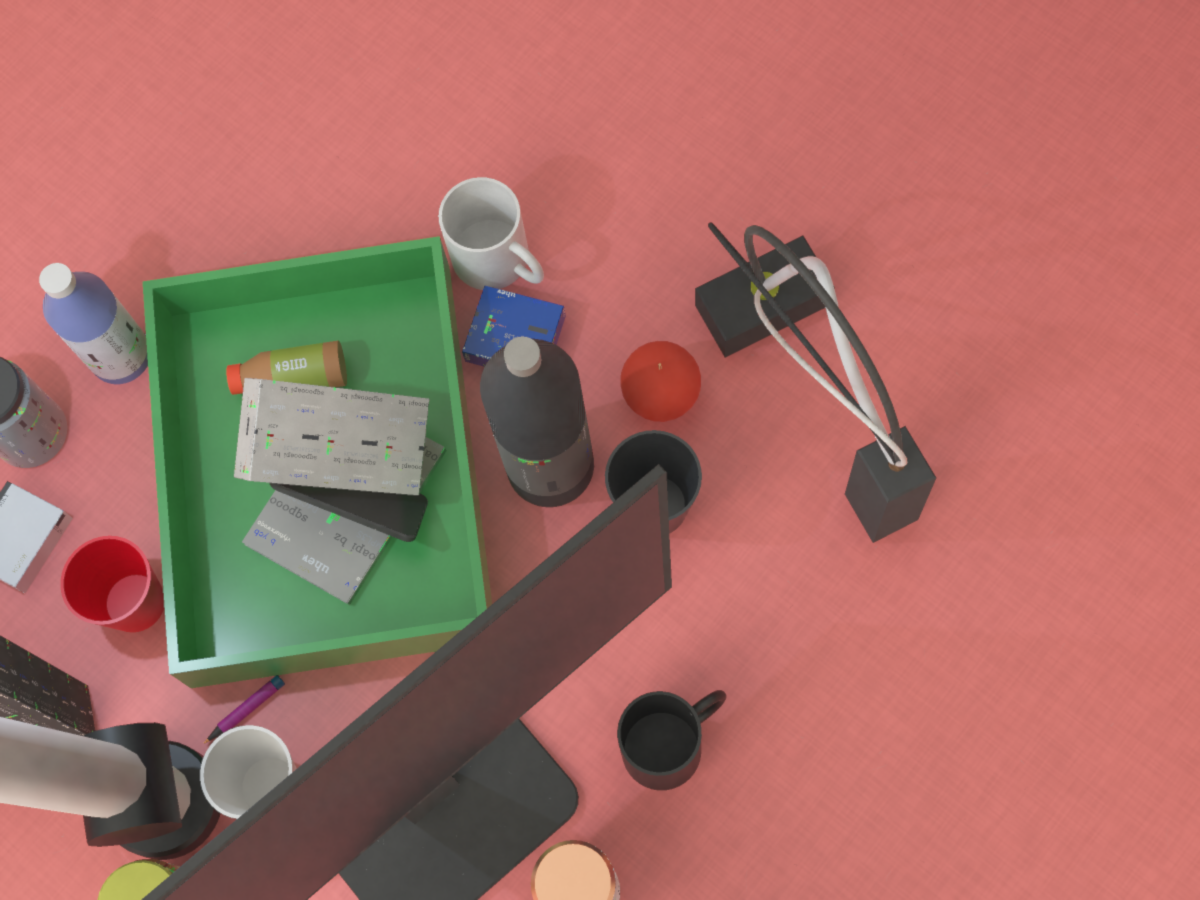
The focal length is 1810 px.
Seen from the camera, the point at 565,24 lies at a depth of 1.95 meters.
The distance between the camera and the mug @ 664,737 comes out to 1.71 meters.
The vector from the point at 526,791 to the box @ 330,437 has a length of 0.38 meters.
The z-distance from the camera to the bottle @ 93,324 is 1.72 meters.
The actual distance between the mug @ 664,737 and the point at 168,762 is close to 0.46 meters.
